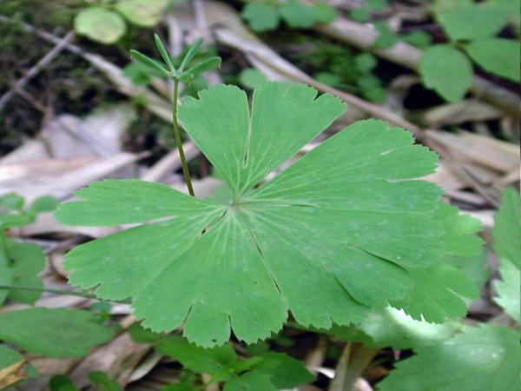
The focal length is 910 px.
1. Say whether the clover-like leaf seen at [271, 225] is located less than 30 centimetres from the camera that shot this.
nope
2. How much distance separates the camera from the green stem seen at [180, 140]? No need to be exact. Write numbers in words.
forty-one centimetres
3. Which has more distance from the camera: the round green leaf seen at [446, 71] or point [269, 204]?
the round green leaf seen at [446, 71]
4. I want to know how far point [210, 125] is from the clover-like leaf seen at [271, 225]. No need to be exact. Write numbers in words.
six centimetres
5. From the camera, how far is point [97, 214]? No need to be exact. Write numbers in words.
forty centimetres
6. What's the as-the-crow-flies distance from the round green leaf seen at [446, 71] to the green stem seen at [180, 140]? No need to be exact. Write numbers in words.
thirty-three centimetres
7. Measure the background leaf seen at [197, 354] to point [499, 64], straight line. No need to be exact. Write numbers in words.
thirty-seven centimetres
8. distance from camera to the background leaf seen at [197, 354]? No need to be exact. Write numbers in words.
forty-two centimetres
